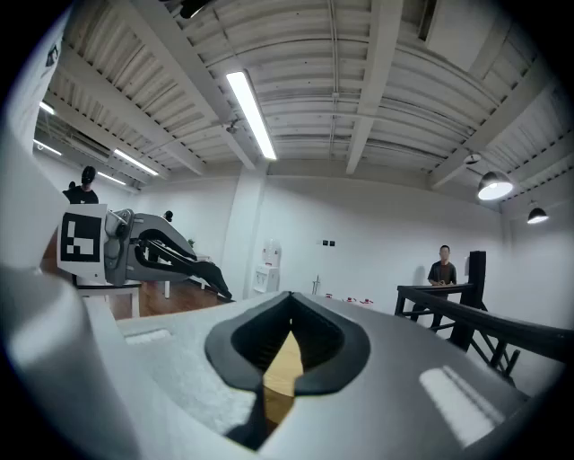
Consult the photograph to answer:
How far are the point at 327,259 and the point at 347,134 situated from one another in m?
1.900

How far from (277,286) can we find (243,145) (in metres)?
2.310

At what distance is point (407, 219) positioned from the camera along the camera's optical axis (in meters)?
1.942

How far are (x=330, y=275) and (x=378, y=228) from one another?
3.649ft

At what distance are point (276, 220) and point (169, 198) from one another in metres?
3.194

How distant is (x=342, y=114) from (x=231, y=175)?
7.770ft

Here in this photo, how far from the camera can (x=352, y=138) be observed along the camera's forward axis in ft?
5.082

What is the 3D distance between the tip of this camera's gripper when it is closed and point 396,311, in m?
1.192

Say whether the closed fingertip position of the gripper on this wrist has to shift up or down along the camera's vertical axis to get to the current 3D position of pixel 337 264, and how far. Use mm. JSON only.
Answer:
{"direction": "down", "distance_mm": 520}

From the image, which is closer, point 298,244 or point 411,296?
point 411,296

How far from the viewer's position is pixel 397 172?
2020 millimetres

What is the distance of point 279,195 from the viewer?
2379 mm

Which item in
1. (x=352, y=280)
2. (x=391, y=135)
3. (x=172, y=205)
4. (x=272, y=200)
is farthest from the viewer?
(x=172, y=205)

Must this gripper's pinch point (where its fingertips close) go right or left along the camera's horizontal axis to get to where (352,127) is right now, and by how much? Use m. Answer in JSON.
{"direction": "right", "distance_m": 0.806}

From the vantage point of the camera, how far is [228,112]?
1313 millimetres

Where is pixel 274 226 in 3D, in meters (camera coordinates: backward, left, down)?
(-2.312, 0.306, -0.032)

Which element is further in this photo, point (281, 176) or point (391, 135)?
point (281, 176)

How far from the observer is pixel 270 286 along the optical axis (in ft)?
6.364

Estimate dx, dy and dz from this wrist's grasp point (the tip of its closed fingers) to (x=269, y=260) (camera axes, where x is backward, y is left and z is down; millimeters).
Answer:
(-1913, 346, 424)

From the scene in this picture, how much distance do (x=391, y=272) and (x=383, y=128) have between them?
2.151 metres

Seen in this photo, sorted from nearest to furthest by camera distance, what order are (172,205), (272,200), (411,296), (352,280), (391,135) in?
(411,296), (391,135), (352,280), (272,200), (172,205)

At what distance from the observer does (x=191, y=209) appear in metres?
2.697

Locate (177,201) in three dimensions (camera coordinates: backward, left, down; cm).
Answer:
(-283.3, 295.8, -69.2)

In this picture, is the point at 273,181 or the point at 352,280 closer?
the point at 352,280

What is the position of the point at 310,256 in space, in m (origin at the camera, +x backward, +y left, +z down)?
(-2.160, -0.291, 0.449)

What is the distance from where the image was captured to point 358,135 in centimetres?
132.6

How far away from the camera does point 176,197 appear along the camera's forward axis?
9.395ft
